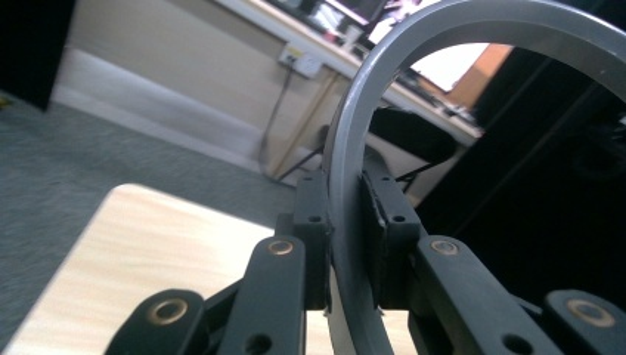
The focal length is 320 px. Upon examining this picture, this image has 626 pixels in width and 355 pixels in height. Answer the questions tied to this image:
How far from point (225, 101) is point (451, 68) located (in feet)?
4.01

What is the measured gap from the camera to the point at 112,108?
147.1 centimetres

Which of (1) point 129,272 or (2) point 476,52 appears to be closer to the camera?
(1) point 129,272

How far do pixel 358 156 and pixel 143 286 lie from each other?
30.2 centimetres

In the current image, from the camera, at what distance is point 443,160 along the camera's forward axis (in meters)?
1.35

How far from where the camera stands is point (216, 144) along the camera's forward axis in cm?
164.3

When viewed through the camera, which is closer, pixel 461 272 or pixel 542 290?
pixel 461 272

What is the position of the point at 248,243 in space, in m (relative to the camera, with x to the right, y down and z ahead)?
(-0.085, 0.089, 0.427)

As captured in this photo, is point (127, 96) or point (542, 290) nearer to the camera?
point (542, 290)

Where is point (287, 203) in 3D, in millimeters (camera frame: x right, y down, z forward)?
(-130, 137, 1648)

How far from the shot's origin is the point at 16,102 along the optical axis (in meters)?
1.21

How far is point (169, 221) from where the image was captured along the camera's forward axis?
38.5cm

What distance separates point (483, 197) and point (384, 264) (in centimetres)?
163.9

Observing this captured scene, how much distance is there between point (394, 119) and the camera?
45.12 inches

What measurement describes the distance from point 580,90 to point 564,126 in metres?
0.14

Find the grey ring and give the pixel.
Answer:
[355, 184]

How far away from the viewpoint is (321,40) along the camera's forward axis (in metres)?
1.34

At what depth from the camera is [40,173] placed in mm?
1049
